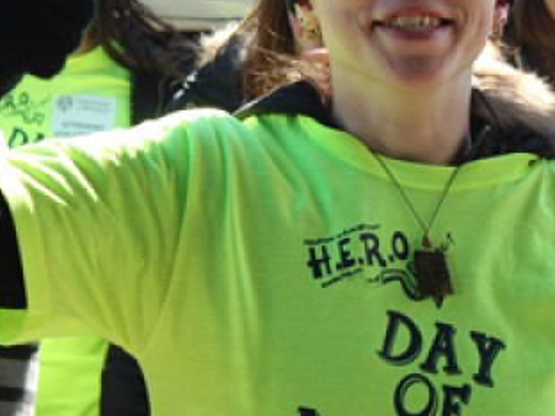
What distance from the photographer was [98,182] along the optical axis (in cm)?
152

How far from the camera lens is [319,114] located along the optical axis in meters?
1.74

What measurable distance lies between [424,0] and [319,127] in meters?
0.17

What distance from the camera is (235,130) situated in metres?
1.66

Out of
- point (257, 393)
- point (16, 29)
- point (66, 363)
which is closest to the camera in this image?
point (16, 29)

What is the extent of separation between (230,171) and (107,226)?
0.15m

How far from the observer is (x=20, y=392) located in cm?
245

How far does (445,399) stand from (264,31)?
3.82 ft

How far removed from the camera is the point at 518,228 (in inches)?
66.5

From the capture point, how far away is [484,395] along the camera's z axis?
5.23 ft

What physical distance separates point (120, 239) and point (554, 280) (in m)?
0.44

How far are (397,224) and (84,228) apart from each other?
1.08ft

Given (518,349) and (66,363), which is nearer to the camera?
(518,349)

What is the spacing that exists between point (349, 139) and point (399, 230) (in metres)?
0.11

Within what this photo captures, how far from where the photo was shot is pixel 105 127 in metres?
3.44

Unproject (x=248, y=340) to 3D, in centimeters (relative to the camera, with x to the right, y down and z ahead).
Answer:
(-3, 12, 157)

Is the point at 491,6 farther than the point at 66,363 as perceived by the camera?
No

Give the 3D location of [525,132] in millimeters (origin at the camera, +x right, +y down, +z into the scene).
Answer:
(269, -82, 1812)

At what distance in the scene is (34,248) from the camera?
4.77 feet

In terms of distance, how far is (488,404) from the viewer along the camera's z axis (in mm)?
1593

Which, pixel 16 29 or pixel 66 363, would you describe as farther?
pixel 66 363

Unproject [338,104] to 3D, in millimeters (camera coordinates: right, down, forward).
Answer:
(64, -109, 1754)

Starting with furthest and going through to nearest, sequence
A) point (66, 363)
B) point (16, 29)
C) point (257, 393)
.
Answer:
point (66, 363) > point (257, 393) > point (16, 29)
